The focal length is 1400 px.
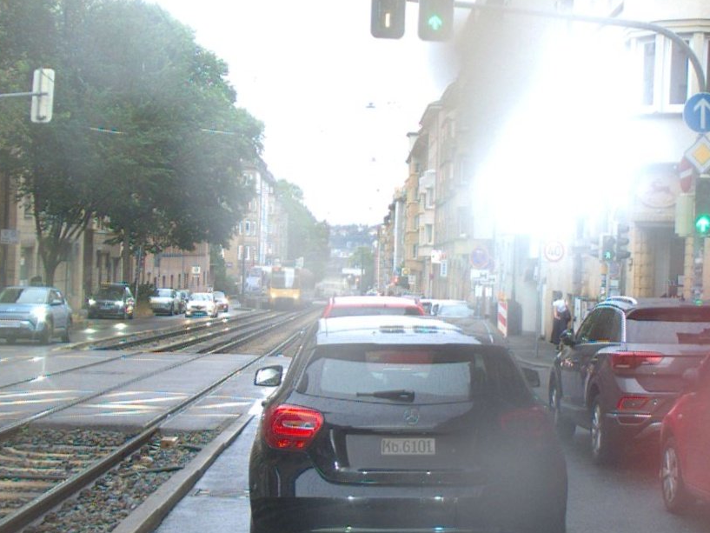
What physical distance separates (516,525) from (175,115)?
5496cm

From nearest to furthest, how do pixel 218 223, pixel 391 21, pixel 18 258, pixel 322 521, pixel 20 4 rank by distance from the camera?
1. pixel 322 521
2. pixel 391 21
3. pixel 20 4
4. pixel 18 258
5. pixel 218 223

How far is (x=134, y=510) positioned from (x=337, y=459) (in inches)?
123

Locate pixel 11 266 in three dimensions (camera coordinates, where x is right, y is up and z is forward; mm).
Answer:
(-16108, -18, 66475)

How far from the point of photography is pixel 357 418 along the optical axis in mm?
7302

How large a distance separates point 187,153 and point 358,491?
52.2 m

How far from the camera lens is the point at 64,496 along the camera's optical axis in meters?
10.7

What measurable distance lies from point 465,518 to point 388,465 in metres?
0.48

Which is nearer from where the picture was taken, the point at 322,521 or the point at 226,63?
the point at 322,521

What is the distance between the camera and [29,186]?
5672 cm

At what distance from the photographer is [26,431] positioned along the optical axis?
15.6 m

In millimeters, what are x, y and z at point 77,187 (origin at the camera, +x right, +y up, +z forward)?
(-10689, 2911, 54627)

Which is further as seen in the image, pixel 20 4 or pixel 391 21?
pixel 20 4

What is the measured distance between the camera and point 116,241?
79.9 m

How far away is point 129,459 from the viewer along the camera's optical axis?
13871 mm

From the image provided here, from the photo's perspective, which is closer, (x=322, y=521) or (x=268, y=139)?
(x=322, y=521)

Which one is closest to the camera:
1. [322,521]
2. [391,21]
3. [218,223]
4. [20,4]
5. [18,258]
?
[322,521]

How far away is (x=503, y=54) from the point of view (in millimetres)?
59779

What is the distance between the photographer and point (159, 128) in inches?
2138

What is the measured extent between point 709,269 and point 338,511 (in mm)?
27231

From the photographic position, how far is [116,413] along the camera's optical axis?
56.4 feet

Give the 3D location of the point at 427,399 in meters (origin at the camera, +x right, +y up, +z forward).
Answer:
(0.38, -0.66, 7.30)

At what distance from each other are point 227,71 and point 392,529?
72.9 m
